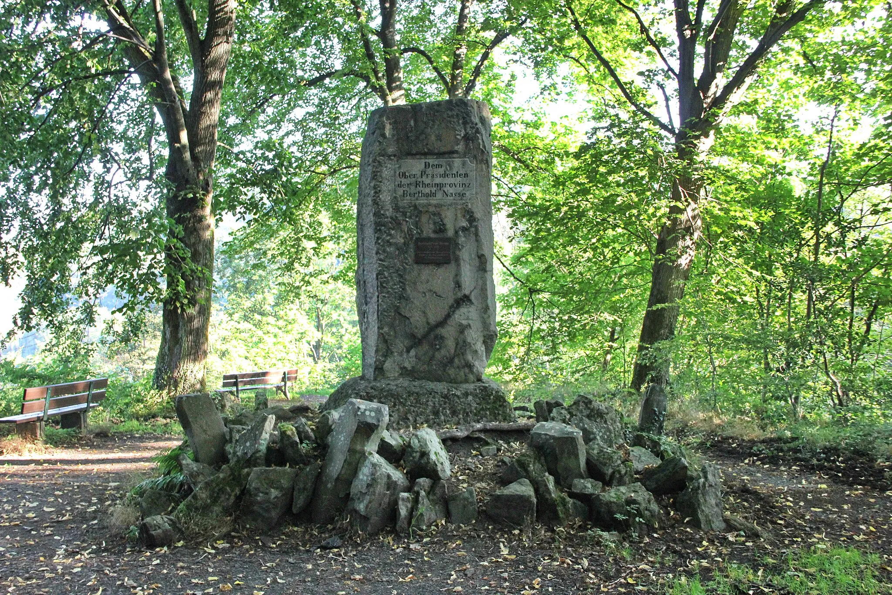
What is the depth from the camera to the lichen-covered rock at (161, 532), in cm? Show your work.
Opposite edges: (139, 530), (183, 530)
Actual size across the line of sight ≈ 30.0 cm
Apparent size = 183 - 139 = 44 px
Focal length ≈ 640 px
Depth = focal length * actual size / apparent size = 640 * 30.0 / 44 = 436.4 cm
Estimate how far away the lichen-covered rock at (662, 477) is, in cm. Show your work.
Opposite edges: (643, 475), (687, 475)
Actual size across the line of sight ≈ 32.8 cm
Apparent size = 687 - 643 = 44 px
Depth = focal length * actual size / apparent size = 640 * 32.8 / 44 = 477.1 cm
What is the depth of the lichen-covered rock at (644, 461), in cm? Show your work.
Opposite edges: (634, 473), (660, 460)
Actual size across the line of sight ≈ 24.5 cm
Apparent size = sqrt((660 - 634)^2 + (473 - 460)^2) = 29 px
Depth = focal length * actual size / apparent size = 640 * 24.5 / 29 = 540.7 cm
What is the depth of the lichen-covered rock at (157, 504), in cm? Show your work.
Opposite edges: (139, 508), (180, 498)
Actual size across the line of sight ≈ 31.3 cm
Apparent size = sqrt((180 - 139)^2 + (508 - 498)^2) = 42 px
Depth = focal length * actual size / apparent size = 640 * 31.3 / 42 = 477.0 cm
